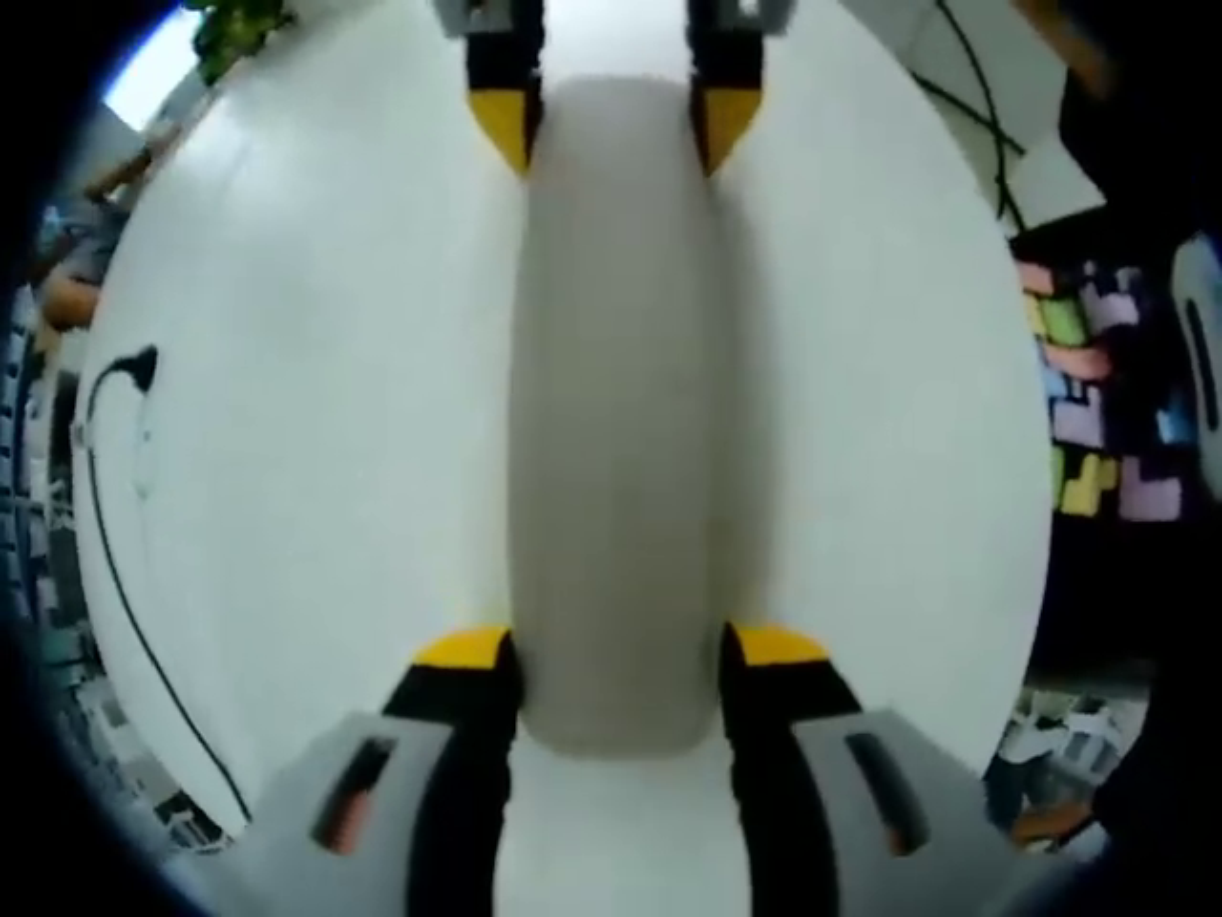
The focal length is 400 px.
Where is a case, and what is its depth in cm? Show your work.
Location: (615, 402)
Endpoints: (511, 411), (728, 422)
Size in pixels = √((728 − 511)² + (422 − 411)²) = 217 px
True size ≈ 5.4 cm
Distance from the camera = focal length × true size ÷ size in pixels = 400 × 5.4 ÷ 217 = 10.0 cm
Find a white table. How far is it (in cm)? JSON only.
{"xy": [306, 440], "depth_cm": 12.4}
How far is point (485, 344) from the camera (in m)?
0.13
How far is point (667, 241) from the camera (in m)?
0.10
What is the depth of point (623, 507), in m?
0.09
